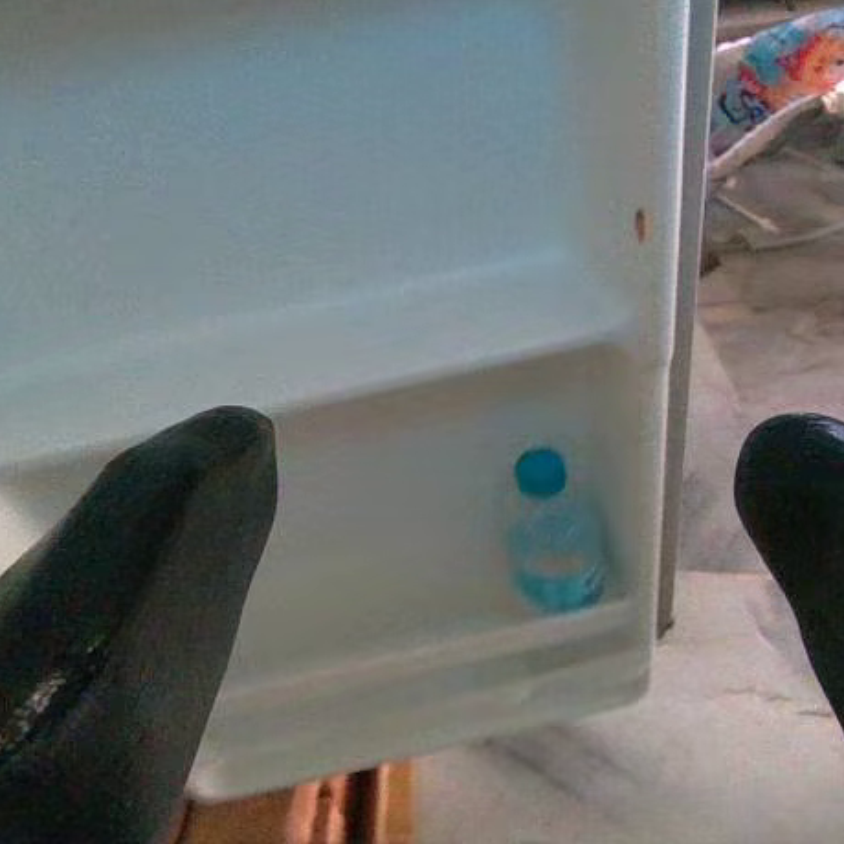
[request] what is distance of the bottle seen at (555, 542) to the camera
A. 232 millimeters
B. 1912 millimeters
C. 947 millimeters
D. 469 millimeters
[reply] D
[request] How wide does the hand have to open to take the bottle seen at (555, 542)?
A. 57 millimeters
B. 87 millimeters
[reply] A
